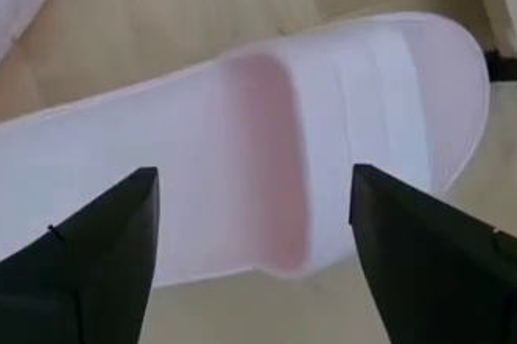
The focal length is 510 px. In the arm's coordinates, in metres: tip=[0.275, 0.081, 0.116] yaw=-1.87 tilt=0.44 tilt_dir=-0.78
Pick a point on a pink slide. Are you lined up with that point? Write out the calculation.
Pink slide: at (256, 126)
Spot straight below the gripper: (176, 152)
Error right in the picture: about 0.031 m
Error up in the picture: about 0.011 m
Picture right, in the arm's axes = (cos(yaw), sin(yaw)) = (cos(-1.87), sin(-1.87)) = (-0.295, -0.956)
Picture up, in the arm's axes = (-sin(yaw), cos(yaw)) = (0.956, -0.295)
Move = error right * picture right + error up * picture up = 0.031 * (-0.295, -0.956) + 0.011 * (0.956, -0.295) = (0.001, -0.033) m
Goal = tip + move = (0.275, 0.081) + (0.001, -0.033) = (0.276, 0.048) m
Length of the move = sqrt(0.001^2 + (-0.033)^2) = 0.033 m
Lined up (within 0.02 m)? 0.033 >= 0.02, so no
